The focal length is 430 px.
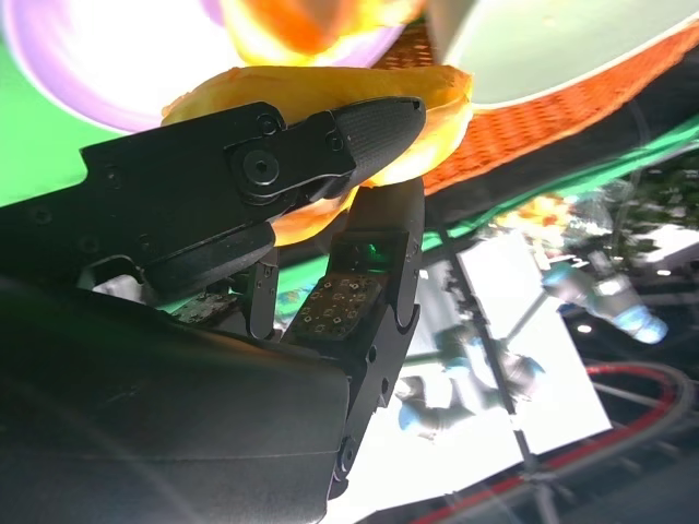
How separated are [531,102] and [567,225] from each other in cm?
63.8

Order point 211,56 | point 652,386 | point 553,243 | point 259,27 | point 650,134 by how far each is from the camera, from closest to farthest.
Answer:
point 259,27 < point 211,56 < point 650,134 < point 553,243 < point 652,386

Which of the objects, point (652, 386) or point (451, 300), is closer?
point (451, 300)

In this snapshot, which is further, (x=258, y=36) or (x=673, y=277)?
(x=673, y=277)

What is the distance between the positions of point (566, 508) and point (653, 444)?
97.6 cm

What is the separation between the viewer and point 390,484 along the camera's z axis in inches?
77.57

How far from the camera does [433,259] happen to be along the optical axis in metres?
1.386

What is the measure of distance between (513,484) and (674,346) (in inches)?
101.30

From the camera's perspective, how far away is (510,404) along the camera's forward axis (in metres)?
0.867

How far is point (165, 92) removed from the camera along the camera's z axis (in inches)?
9.81

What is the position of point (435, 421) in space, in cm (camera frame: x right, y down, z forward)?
(32.2, 64.5, 168.8)

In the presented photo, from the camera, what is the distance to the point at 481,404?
5.605 ft

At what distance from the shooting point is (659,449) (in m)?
3.608

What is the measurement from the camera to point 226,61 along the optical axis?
25.1 centimetres

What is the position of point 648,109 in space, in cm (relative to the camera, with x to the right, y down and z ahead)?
(60.0, -30.8, 85.7)

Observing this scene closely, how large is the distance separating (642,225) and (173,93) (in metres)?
4.716

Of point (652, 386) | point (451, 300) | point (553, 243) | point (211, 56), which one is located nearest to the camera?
point (211, 56)

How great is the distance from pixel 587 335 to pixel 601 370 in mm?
469

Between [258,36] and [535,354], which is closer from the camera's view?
[258,36]

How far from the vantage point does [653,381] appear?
434.8 centimetres

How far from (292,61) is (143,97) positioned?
11.1 cm

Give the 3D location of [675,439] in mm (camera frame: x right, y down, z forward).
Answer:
(2774, 1549, 3628)

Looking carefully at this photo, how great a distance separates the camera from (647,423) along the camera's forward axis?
369.4cm
